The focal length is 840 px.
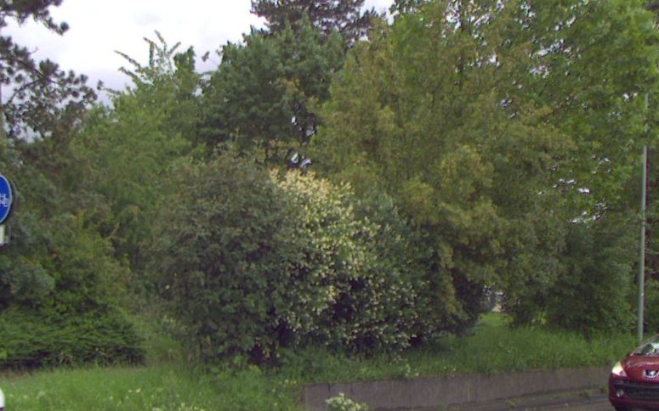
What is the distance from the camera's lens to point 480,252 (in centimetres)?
1509

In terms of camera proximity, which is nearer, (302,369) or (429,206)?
(302,369)

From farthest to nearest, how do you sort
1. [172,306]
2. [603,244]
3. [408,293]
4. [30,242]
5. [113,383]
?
[603,244]
[30,242]
[408,293]
[172,306]
[113,383]

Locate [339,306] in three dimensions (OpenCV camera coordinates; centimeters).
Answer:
(16, 164, 1433)

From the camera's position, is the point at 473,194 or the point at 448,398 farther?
the point at 473,194

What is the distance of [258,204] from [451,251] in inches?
139

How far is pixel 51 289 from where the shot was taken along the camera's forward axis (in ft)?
61.5

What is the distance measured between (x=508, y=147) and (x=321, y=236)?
173 inches

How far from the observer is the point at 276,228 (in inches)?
502

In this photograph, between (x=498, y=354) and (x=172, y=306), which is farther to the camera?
(x=498, y=354)

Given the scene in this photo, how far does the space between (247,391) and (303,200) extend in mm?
3923

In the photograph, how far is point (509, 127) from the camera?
49.9 ft

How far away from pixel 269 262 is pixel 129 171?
1961cm

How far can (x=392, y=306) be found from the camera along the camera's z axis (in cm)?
1395

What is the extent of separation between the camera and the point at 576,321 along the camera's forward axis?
69.0ft

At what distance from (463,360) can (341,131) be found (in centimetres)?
487

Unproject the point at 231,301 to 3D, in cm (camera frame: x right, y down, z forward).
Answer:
(-142, 134, 1211)

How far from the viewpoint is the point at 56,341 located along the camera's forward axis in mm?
18297

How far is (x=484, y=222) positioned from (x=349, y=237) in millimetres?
2228

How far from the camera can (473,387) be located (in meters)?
15.0

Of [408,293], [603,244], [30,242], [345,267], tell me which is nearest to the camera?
[345,267]

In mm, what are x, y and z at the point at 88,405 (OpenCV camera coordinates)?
(-2709, 2160, 9126)

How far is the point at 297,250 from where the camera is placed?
12307 millimetres
